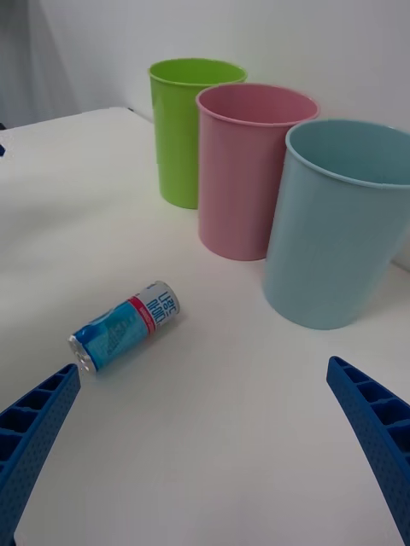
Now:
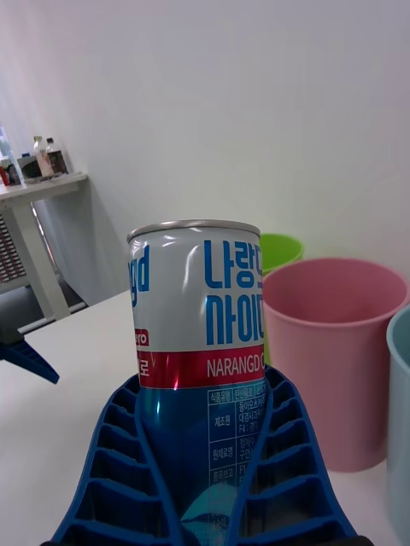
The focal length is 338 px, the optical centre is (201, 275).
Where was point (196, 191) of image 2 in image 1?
[155, 3]
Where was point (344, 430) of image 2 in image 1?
[245, 223]
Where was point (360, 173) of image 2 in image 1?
[316, 1]
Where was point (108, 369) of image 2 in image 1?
[49, 177]
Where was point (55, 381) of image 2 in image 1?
[0, 154]
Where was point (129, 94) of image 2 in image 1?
out of view
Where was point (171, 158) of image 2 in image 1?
out of view
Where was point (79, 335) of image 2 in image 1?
[17, 146]
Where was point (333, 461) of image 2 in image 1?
[233, 250]
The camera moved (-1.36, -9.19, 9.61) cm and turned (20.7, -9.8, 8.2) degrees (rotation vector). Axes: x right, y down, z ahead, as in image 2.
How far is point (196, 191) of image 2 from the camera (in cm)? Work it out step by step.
In image 1: (155, 3)
Lens distortion: too large to triangulate
Depth ≈ 86.2 cm
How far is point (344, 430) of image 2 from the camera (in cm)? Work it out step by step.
In image 1: (245, 223)
Lens distortion: small
Without the rotation = (245, 223) rotated by (-20.7, 9.8, -8.2) degrees = (307, 336)
Disparity in y = 336 - 430 = -94 px
Pixels from centre = 336 - 275 = 61 px
Depth = (focal length * move down - pixels from centre * move ahead) / disparity = (338 * (-9.19) - 61 * 9.61) / (-94) = (-3106.22 - 586.21) / (-94) = -3692.43 / (-94) = 39.3 cm
